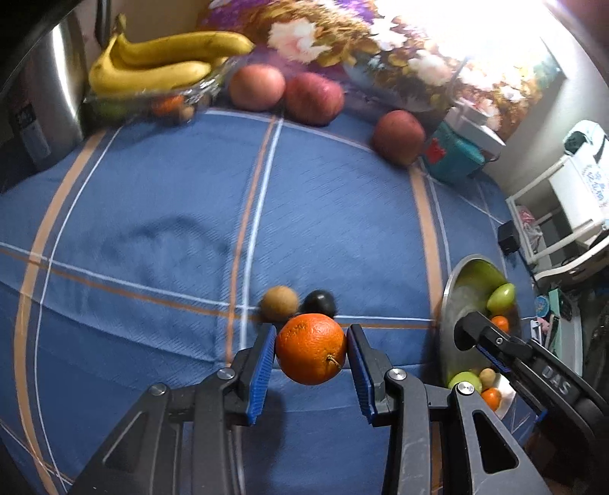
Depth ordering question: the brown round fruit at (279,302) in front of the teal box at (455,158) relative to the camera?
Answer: Yes
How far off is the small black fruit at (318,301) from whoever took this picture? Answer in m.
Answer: Around 0.169 meters.
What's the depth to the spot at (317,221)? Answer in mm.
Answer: It's 215 millimeters away.
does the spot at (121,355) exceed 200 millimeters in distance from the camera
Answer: No
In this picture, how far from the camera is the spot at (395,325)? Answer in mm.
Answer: 204 millimeters.
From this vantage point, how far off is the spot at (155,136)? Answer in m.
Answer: Close to 0.189 meters.
